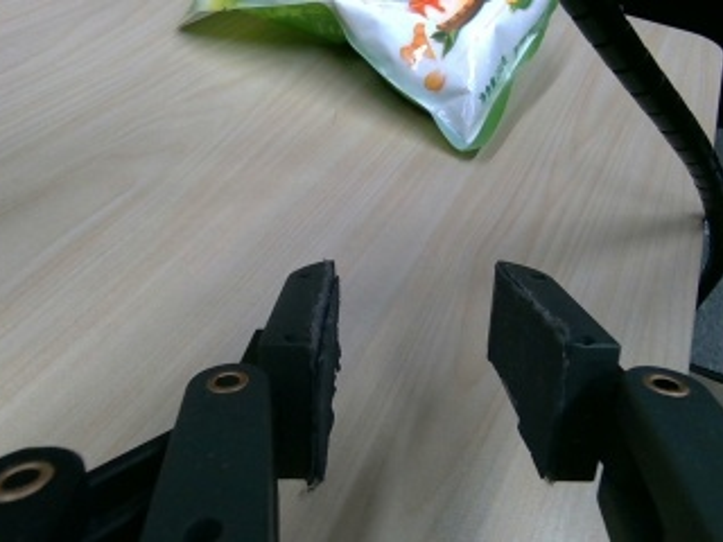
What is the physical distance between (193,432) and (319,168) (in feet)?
0.599

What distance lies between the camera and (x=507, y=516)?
0.138 metres

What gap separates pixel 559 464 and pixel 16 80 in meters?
0.311

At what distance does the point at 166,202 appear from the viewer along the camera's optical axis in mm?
211

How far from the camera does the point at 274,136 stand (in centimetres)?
24.3

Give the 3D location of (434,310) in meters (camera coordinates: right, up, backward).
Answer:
(0.027, -0.015, -0.183)

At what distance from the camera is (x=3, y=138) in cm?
23.1

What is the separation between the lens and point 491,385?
0.539 ft

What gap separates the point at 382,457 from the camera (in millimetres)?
147

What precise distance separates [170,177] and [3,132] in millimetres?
88

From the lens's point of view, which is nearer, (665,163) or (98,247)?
(98,247)

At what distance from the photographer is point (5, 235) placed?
0.194 metres

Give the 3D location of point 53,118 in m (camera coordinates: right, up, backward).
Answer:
(-0.151, 0.075, -0.242)

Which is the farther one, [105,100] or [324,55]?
[324,55]

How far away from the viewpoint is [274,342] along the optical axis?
0.075m

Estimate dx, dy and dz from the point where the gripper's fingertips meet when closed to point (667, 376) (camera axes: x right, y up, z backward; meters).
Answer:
(0.033, -0.008, 0.043)

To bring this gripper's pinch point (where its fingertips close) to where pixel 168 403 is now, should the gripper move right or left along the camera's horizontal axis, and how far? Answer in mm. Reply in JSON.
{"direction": "left", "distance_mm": 73}

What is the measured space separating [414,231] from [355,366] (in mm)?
69

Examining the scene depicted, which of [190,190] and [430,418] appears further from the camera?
[190,190]

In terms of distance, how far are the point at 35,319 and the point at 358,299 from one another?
0.369ft

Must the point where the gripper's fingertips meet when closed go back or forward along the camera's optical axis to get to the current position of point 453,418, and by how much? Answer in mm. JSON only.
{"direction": "forward", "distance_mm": 43}

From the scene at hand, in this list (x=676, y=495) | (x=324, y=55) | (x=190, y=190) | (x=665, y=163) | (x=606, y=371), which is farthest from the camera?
(x=324, y=55)

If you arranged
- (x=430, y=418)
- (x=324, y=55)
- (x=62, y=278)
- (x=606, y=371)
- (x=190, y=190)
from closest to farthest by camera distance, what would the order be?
1. (x=606, y=371)
2. (x=430, y=418)
3. (x=62, y=278)
4. (x=190, y=190)
5. (x=324, y=55)

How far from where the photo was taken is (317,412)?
77 mm

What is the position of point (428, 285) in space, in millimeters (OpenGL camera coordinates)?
(26, -6, -190)

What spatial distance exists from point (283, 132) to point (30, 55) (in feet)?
0.519

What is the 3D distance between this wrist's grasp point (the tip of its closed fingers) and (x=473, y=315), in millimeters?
75
